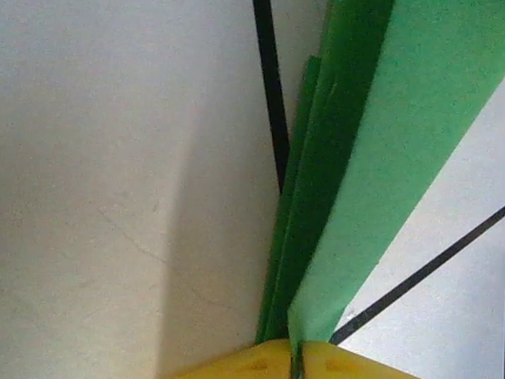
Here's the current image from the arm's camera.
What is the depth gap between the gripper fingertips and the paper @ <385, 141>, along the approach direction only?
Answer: 12 millimetres
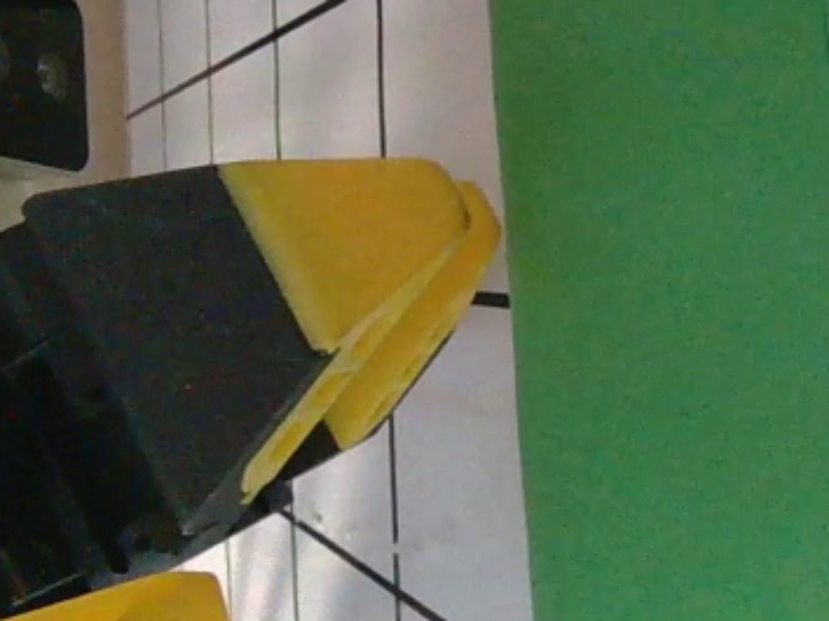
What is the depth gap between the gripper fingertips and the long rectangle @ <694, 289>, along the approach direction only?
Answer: 95 millimetres
